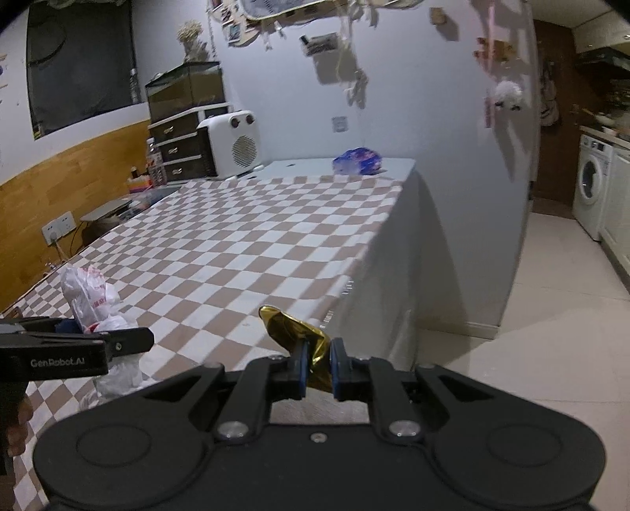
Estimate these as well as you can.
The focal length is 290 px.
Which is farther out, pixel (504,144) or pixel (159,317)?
I'd go with pixel (504,144).
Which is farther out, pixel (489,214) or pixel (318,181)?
I'd go with pixel (489,214).
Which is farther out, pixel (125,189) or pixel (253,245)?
I'd go with pixel (125,189).
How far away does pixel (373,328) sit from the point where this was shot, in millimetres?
Close to 489 mm.
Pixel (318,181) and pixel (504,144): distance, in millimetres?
Straight line: 614 mm.
